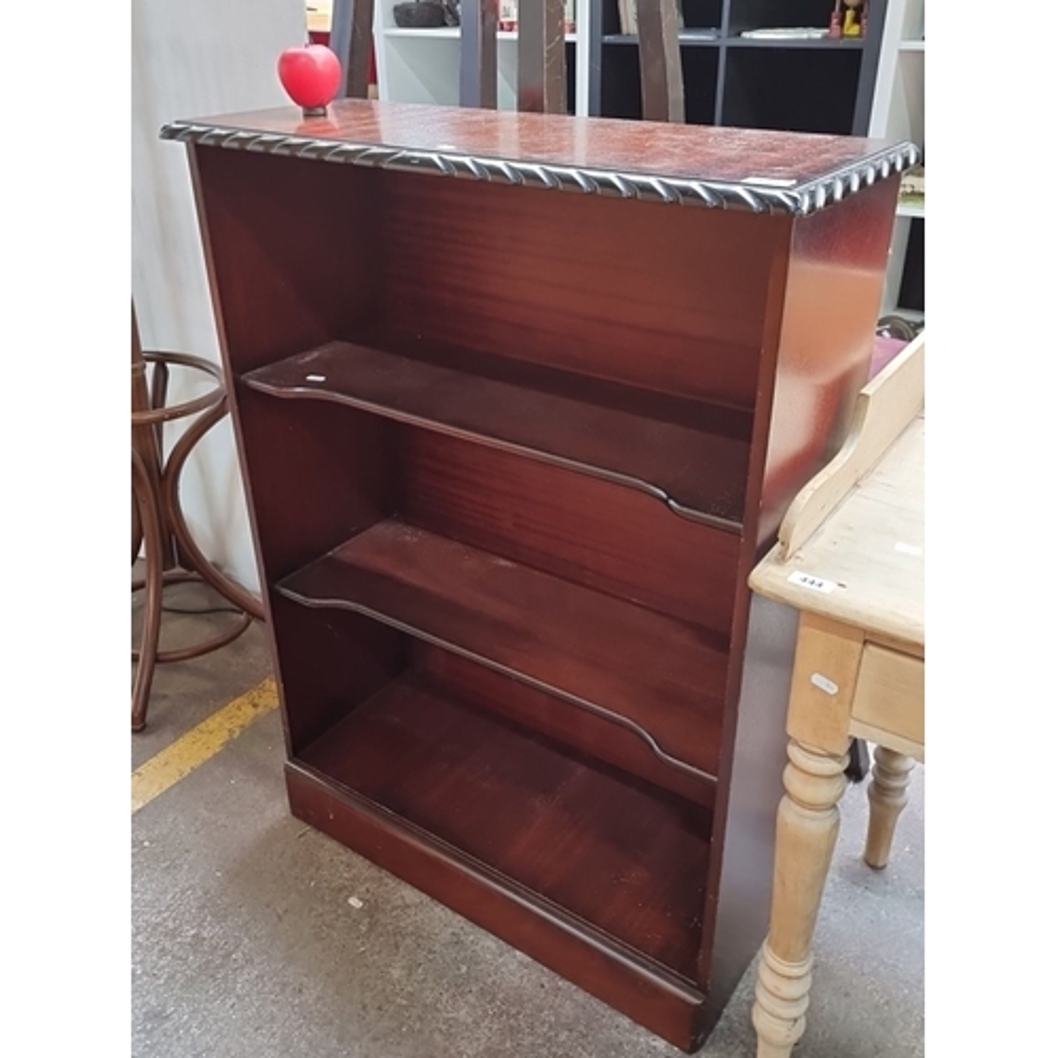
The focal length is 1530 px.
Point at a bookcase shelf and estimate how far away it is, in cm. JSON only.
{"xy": [544, 496], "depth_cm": 215.1}
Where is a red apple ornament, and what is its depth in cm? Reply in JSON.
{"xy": [309, 77], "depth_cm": 187.0}
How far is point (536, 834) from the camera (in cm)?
223.9
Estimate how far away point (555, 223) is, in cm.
192.8
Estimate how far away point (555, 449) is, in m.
1.780
